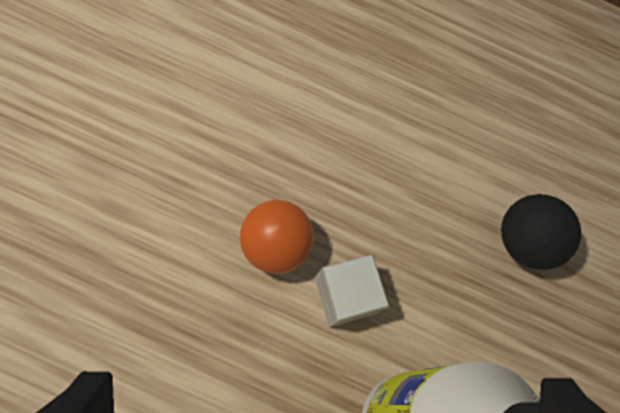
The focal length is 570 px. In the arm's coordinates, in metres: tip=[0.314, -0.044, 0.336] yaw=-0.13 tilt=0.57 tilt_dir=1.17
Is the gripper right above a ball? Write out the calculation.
Ball: at (276, 236)
Where the gripper would land: (261, 400)
Offset right in the picture ≈ 0.001 m
Offset up in the picture ≈ 0.098 m
Picture right, in the arm's axes = (cos(yaw), sin(yaw)) = (cos(-0.13), sin(-0.13)) = (0.992, -0.130)
Picture up, in the arm's axes = (-sin(yaw), cos(yaw)) = (0.130, 0.992)
Move = offset right × picture right + offset up × picture up = 0.001 × (0.992, -0.130) + 0.098 × (0.130, 0.992) = (0.014, 0.097) m
Target = tip + move = (0.314, -0.044) + (0.014, 0.097) = (0.328, 0.053) m
Distance to move = √(0.014² + 0.097²) = 0.098 m
Lined up (within 0.02 m)? 0.098 ≥ 0.02, so no
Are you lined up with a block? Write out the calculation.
Block: at (351, 290)
Where the gripper would land: (261, 400)
Offset right in the picture ≈ 0.054 m
Offset up in the picture ≈ 0.068 m
Picture right, in the arm's axes = (cos(yaw), sin(yaw)) = (cos(-0.13), sin(-0.13)) = (0.992, -0.130)
Picture up, in the arm's axes = (-sin(yaw), cos(yaw)) = (0.130, 0.992)
Move = offset right × picture right + offset up × picture up = 0.054 × (0.992, -0.130) + 0.068 × (0.130, 0.992) = (0.062, 0.060) m
Target = tip + move = (0.314, -0.044) + (0.062, 0.060) = (0.376, 0.016) m
Distance to move = √(0.062² + 0.060²) = 0.086 m
Lined up (within 0.02 m)? 0.086 ≥ 0.02, so no
